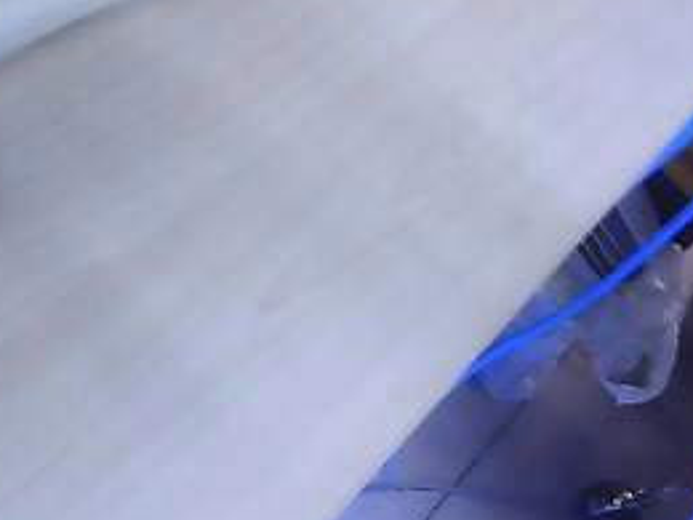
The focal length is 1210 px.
If I'm looking through this camera, how far away is the point at (142, 185)? Reply in plain English. That's 37 centimeters.
Quick one: depth of the point at (217, 33)? Reply in plain English. It's about 42 centimeters away.
From where the camera sits, does the point at (339, 92) lie nearer than the point at (286, 358)? Reply YES or NO. NO.
